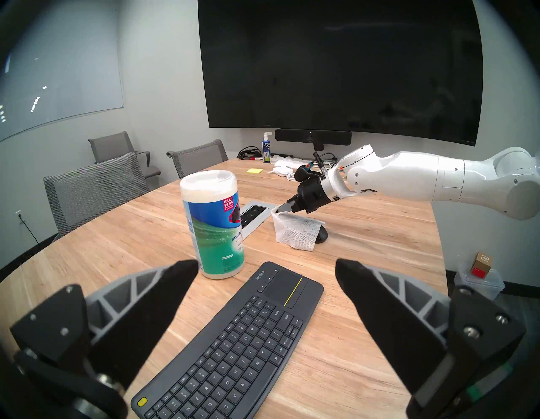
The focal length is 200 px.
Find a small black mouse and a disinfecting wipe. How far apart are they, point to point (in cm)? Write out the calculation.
Small black mouse: pixel (323, 234), depth: about 53.2 cm
Disinfecting wipe: pixel (211, 191), depth: about 34.6 cm
Gap across the image: about 26.1 cm
Depth gap = 53.2 - 34.6 = 18.6 cm
Straight-line distance = sqrt(gap across the image^2 + depth gap^2) = sqrt(26.1^2 + 18.6^2) = 32.0 cm
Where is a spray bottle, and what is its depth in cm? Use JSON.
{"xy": [265, 141], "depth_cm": 127.0}
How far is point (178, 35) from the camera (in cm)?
145.3
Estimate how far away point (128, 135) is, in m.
2.23
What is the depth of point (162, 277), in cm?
8.1
